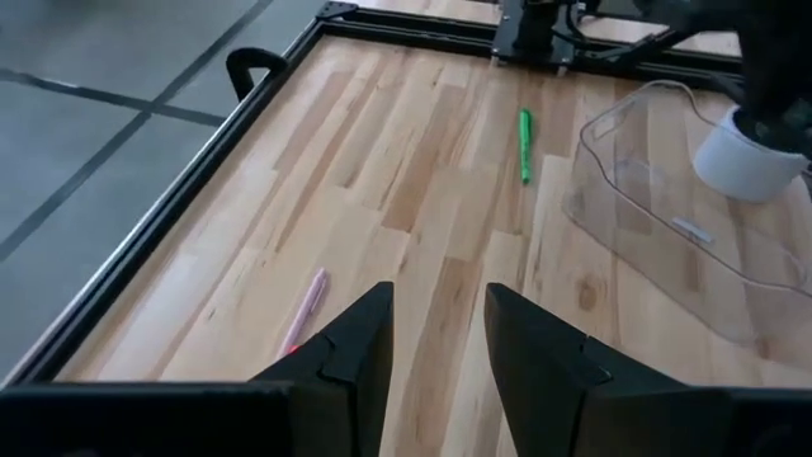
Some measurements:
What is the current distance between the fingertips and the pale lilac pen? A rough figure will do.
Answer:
14 inches
